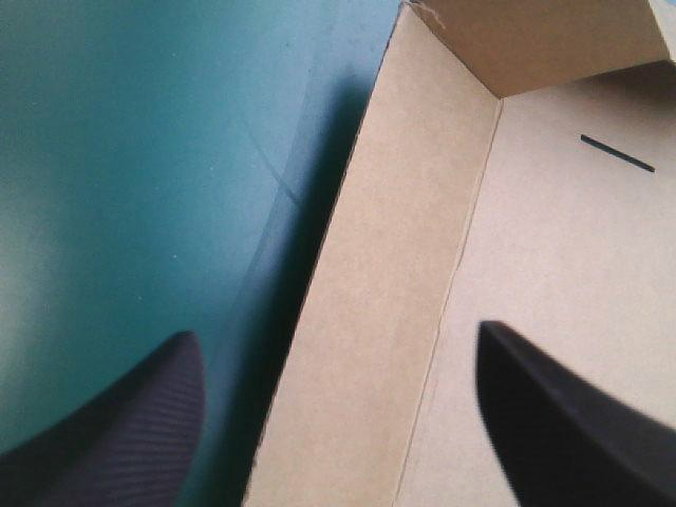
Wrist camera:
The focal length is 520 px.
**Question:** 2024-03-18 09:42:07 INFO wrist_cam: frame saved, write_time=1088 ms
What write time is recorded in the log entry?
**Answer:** The recorded write time is 1088 ms.

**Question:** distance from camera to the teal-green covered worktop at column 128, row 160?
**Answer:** 249 millimetres.

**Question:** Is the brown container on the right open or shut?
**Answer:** The brown container is open.

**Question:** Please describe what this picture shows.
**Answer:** The picture shows an open brown cardboard box resting on a teal surface, with two blurred dark gripper fingers in the foreground.

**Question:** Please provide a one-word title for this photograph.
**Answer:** Packaging

